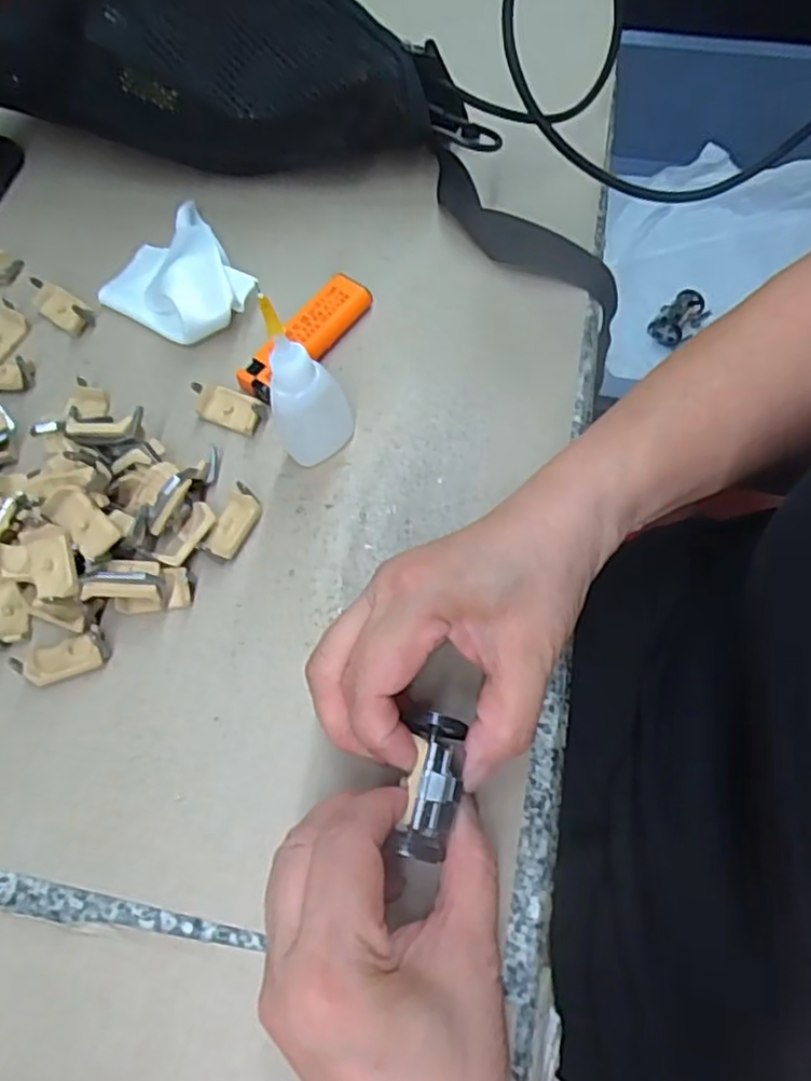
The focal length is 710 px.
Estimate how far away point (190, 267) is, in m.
0.36
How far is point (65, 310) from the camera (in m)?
0.37
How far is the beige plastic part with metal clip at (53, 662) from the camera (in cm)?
29.7
